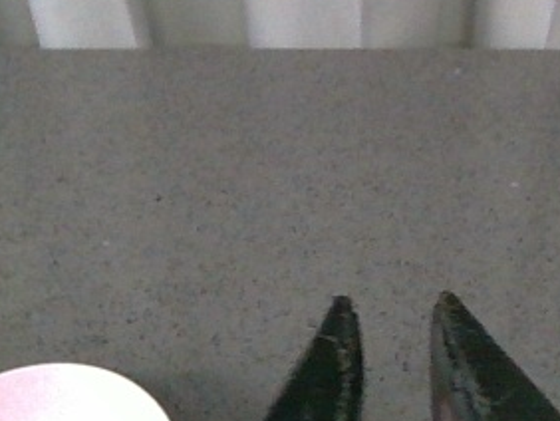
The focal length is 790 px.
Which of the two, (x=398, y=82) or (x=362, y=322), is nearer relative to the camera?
(x=362, y=322)

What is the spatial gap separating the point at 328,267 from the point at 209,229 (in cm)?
7.9

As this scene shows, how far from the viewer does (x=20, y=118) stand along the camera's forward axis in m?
0.591

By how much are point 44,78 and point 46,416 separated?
347mm

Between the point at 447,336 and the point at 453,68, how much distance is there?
55.7cm

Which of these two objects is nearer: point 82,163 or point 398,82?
point 82,163

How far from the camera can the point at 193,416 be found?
38.1cm

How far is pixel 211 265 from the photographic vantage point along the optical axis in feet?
1.504

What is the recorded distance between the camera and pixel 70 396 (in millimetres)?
356

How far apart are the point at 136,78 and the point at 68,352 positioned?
0.907 feet

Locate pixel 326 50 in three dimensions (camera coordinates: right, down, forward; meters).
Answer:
(0.039, -0.133, 0.650)

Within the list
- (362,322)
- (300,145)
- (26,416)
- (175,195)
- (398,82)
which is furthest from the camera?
(398,82)

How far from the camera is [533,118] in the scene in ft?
1.825

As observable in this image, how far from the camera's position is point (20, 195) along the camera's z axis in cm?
51.9

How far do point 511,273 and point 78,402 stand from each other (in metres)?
0.237

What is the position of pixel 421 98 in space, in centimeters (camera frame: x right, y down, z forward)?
(10.7, -8.5, 58.5)

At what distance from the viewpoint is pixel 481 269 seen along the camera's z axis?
0.444 m

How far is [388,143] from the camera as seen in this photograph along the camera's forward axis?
54.1 cm

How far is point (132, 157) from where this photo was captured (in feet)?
1.784

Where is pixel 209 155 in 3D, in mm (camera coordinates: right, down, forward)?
(-47, -38, 541)

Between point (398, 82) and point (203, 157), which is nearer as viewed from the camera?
point (203, 157)

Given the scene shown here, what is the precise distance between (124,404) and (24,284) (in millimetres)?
138

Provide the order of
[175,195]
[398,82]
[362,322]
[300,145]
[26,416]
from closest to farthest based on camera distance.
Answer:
[26,416] → [362,322] → [175,195] → [300,145] → [398,82]
